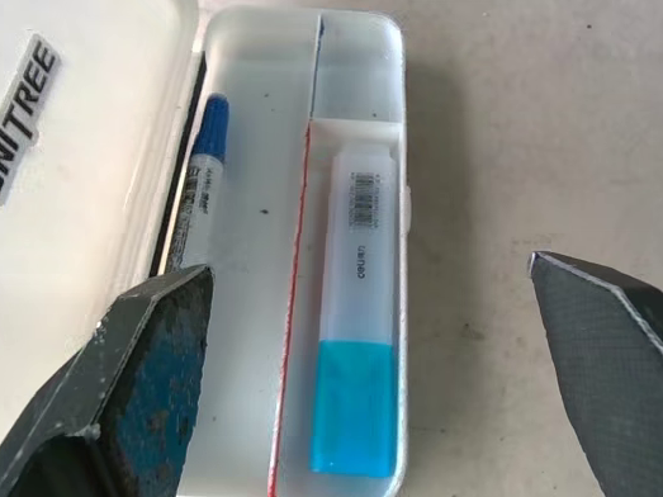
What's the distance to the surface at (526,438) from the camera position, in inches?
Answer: 5.8 in
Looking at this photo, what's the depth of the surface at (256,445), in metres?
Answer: 0.143 m
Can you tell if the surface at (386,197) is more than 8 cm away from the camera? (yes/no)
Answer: Yes
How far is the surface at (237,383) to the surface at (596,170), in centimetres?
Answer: 15.7 cm
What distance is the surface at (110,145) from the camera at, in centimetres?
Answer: 16.2 cm
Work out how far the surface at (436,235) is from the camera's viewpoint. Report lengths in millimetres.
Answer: 183 mm
